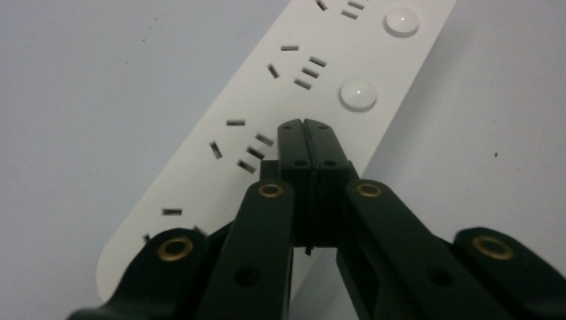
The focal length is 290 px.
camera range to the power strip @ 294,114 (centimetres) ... 11.7
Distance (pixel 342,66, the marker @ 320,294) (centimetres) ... not in this picture
